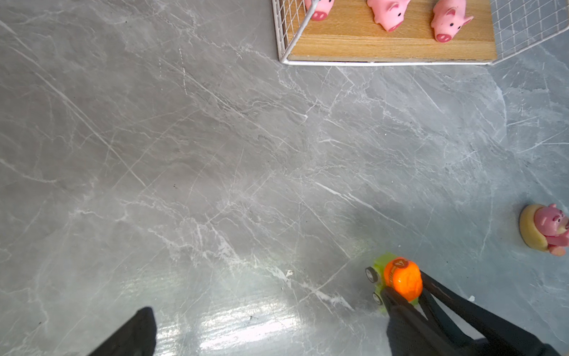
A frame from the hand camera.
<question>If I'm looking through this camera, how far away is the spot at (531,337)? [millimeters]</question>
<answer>159</answer>
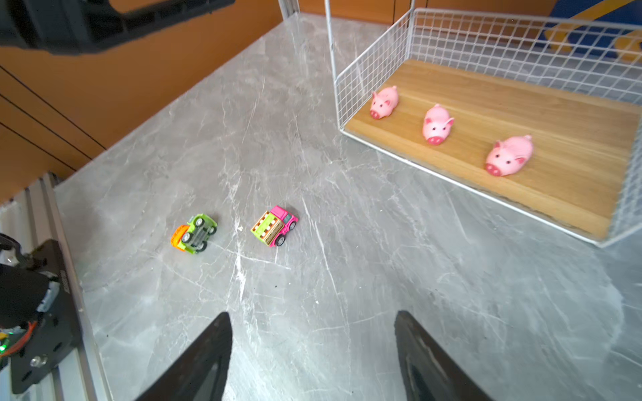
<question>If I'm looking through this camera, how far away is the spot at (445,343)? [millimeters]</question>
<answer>195</answer>
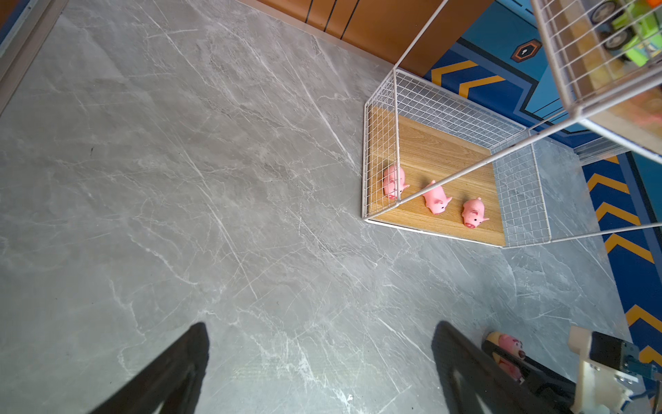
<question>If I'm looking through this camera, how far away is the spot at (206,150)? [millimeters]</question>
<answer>292</answer>
